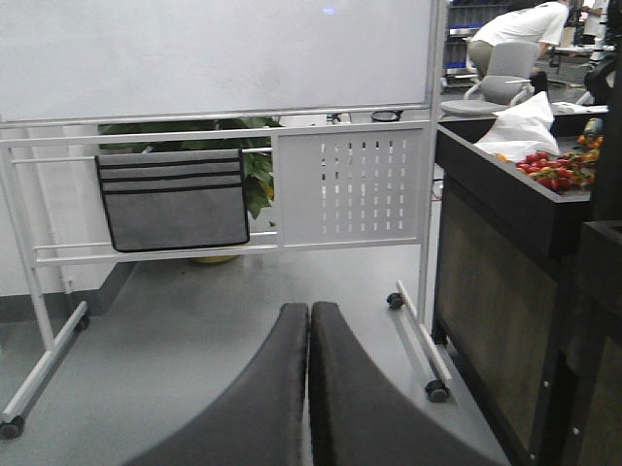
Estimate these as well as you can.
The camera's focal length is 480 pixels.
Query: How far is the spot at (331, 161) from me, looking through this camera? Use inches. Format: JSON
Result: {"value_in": 51.8}
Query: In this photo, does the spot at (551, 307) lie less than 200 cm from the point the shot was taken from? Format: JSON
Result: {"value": true}
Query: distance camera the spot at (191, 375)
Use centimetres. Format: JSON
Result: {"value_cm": 147.0}
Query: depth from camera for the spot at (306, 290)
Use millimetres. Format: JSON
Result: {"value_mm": 1884}
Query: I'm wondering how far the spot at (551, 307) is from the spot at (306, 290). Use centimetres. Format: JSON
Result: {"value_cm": 104.5}
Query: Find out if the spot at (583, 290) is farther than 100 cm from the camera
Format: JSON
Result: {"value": false}
